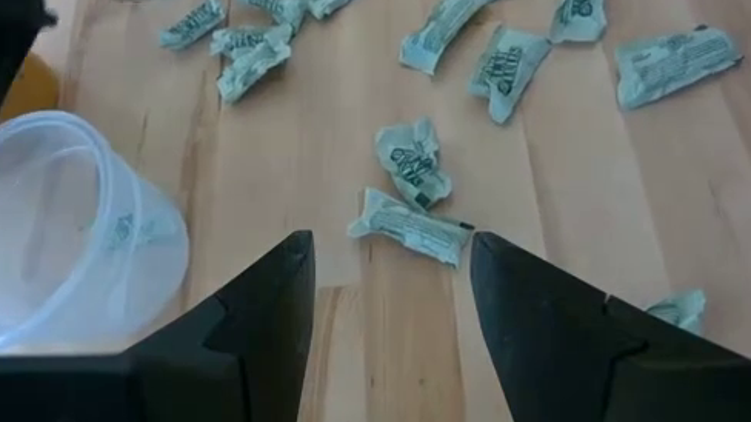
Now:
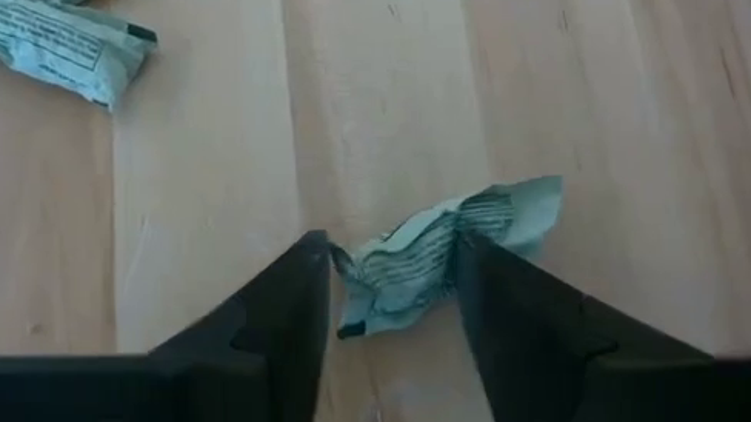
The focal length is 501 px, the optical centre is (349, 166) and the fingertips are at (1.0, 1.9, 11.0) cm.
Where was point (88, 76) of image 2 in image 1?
[446, 250]
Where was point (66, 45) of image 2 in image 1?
[436, 236]
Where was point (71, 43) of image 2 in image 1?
[438, 235]
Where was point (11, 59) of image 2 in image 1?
[404, 242]
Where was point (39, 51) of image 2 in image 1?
[422, 239]
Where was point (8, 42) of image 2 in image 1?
[406, 234]
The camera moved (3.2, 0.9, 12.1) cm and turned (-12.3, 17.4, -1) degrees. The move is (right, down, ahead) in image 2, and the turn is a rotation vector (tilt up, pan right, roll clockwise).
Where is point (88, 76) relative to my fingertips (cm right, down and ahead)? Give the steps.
Same point in image 1: (446, 250)
Lens distortion: small
With the camera's turn undone = (446, 250) rotated by (12.3, -17.4, 1) degrees = (291, 141)
Disparity in x = 291 − 88 = 203 px
Pixels from centre = 291 − 349 = -58 px
Depth = (focal length × move right − pixels from centre × move ahead) / disparity = (501 × 3.2 − (-58) × 12.1) / 203 = (1603.2 − (-701.8)) / 203 = 2305 / 203 = 11.4 cm
Right of the camera = (x − centre x) × depth / focal length = (88 − 349) × 11.4 / 501 = -5.9 cm
Down from the camera = (y − centre y) × depth / focal length = (76 − 166) × 11.4 / 501 = -2.0 cm
Offset = (right, down, depth) − fingertips = (-5.9, -2.0, 11.4) − (1.0, 1.9, 11.0) = (-6.9, -3.9, 0.4) cm
Would the fingertips close on that exact spot? no
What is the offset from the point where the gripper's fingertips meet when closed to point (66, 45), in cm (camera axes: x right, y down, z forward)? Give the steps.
Same point in image 1: (436, 236)
Lens distortion: small
With the camera's turn undone = (436, 236) rotated by (12.3, -17.4, 1) degrees = (282, 127)
Disparity in x = 282 − 66 = 216 px
Pixels from centre = 282 − 349 = -67 px
Depth = (focal length × move right − pixels from centre × move ahead) / disparity = (501 × 3.2 − (-67) × 12.1) / 216 = (1603.2 − (-810.7)) / 216 = 2413.9 / 216 = 11.2 cm
Right of the camera = (x − centre x) × depth / focal length = (66 − 349) × 11.2 / 501 = -6.3 cm
Down from the camera = (y − centre y) × depth / focal length = (45 − 166) × 11.2 / 501 = -2.7 cm
Offset = (right, down, depth) − fingertips = (-6.3, -2.7, 11.2) − (1.0, 1.9, 11.0) = (-7.3, -4.6, 0.2) cm
Would the fingertips close on that exact spot? no
